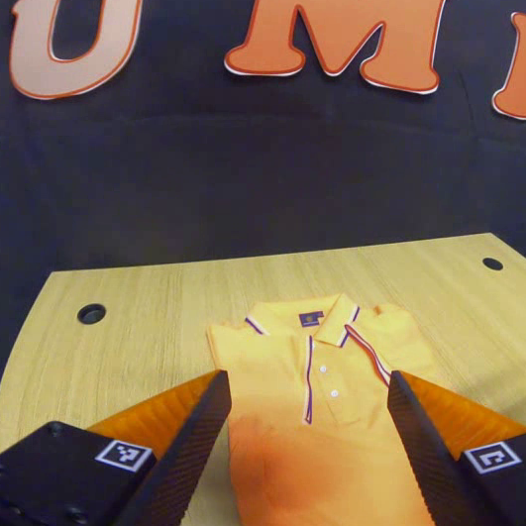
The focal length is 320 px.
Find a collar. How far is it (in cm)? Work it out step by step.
Position in the image: (272, 319)
Endpoints: (253, 306), (352, 321)
Size in pixels = √((352 − 253)² + (321 − 306)²) = 100 px
Actual size ≈ 16.1 cm
Depth = focal length × actual size ÷ size in pixels = 320 × 16.1 ÷ 100 = 51.5 cm
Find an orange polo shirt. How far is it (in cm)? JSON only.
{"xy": [334, 443], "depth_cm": 29.5}
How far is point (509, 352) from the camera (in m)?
0.43
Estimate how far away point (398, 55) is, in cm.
41.9
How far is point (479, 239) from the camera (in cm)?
80.5
